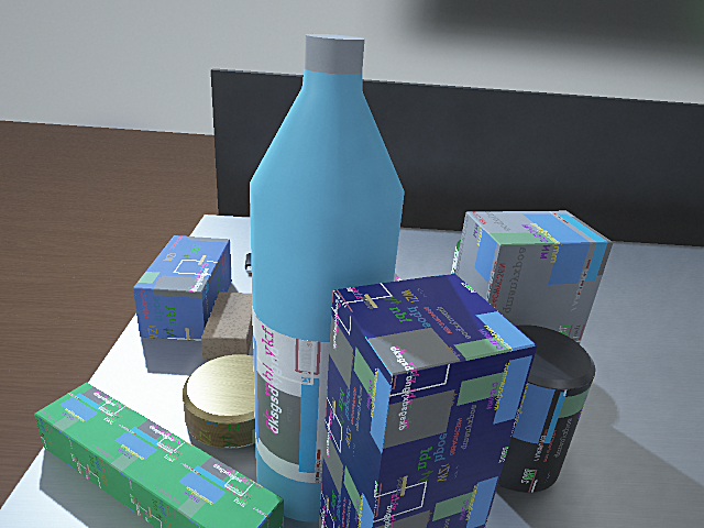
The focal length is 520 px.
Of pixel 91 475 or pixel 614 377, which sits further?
pixel 614 377

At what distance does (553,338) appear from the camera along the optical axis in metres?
0.392

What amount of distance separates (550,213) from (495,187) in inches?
20.82

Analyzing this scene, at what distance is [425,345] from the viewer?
0.217 meters

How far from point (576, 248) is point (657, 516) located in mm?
209

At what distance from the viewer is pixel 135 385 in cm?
47.3

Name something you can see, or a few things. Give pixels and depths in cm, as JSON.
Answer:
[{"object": "bottle", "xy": [311, 252], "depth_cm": 26.6}, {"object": "can", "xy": [221, 402], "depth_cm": 41.3}, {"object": "box", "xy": [183, 287], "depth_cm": 51.7}]

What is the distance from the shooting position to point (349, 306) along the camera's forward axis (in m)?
0.241

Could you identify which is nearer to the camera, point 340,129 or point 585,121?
point 340,129

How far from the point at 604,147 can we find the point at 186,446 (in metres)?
0.863

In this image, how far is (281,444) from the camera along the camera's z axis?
33.6 centimetres

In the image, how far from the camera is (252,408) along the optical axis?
16.08 inches

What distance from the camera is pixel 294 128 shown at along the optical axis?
263 mm

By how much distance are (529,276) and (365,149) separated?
0.655 feet

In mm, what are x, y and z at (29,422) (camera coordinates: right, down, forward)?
(-1004, 494, 1603)

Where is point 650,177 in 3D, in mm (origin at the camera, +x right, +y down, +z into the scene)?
(548, -159, 946)

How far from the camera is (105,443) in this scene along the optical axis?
36.5 cm

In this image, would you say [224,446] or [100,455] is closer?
[100,455]
